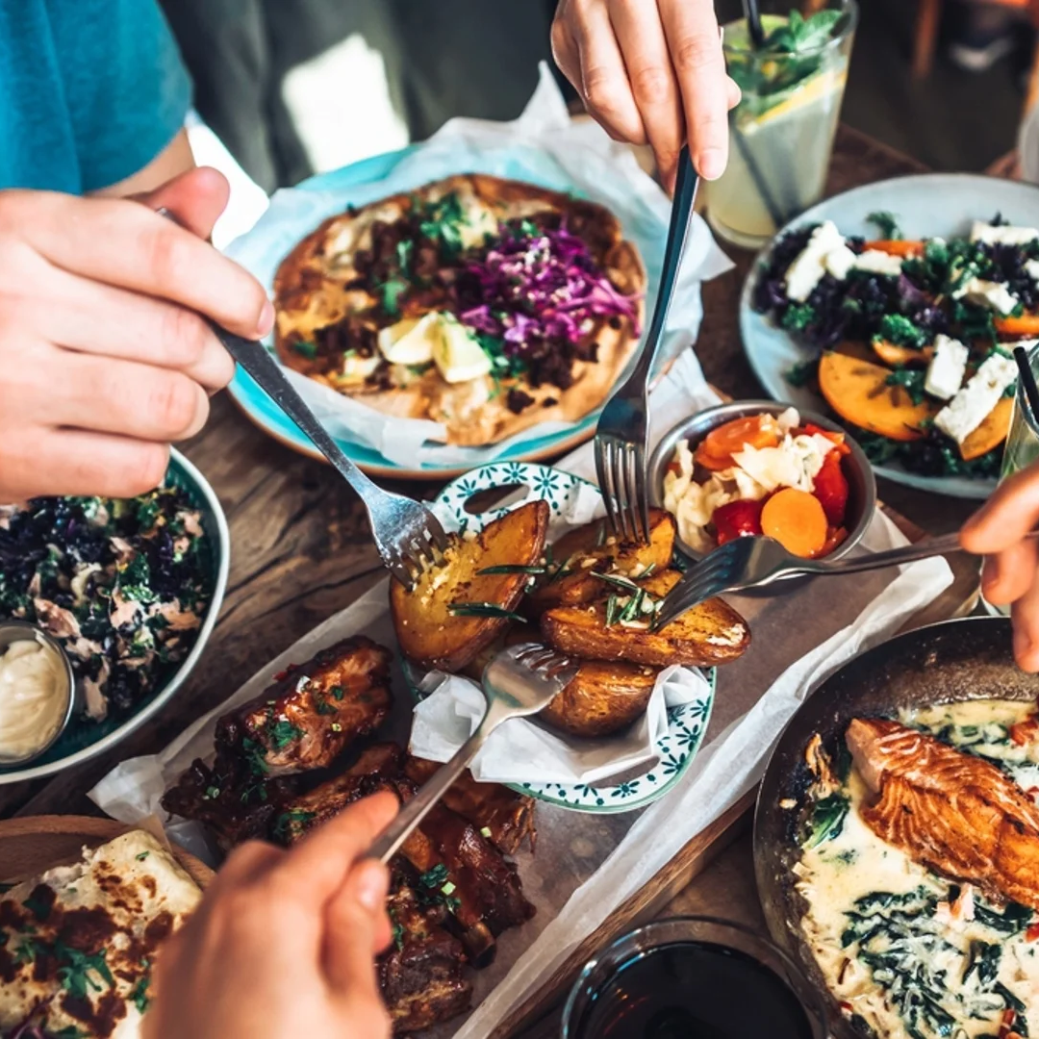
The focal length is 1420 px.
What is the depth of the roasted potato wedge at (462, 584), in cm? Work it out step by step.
Opposite edges: (392, 620), (549, 516)
Physical span ≈ 8.5 cm
Span in pixels = √((549 − 392)² + (620 − 516)²) = 188 px
Distance from the camera = focal length × physical span / span in pixels = 1420 × 8.5 / 188 = 64.2 cm
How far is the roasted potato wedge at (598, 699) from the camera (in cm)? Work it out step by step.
Opposite edges: (540, 712), (644, 711)
Physical span ≈ 4.5 cm
Span in pixels = √((644 − 540)² + (712 − 711)²) = 104 px
Distance from the camera = focal length × physical span / span in pixels = 1420 × 4.5 / 104 = 61.4 cm
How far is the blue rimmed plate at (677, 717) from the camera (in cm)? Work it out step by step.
Opposite edges: (534, 463), (629, 811)
Physical span ≈ 15.3 cm
Span in pixels = √((629 − 534)² + (811 − 463)²) = 361 px
Distance from the camera = focal length × physical span / span in pixels = 1420 × 15.3 / 361 = 60.2 cm
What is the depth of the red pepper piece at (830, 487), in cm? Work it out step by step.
Opposite edges: (833, 448), (833, 526)
Physical span ≈ 3.9 cm
Span in pixels = 526 − 448 = 78 px
Distance from the camera = focal length × physical span / span in pixels = 1420 × 3.9 / 78 = 71.0 cm
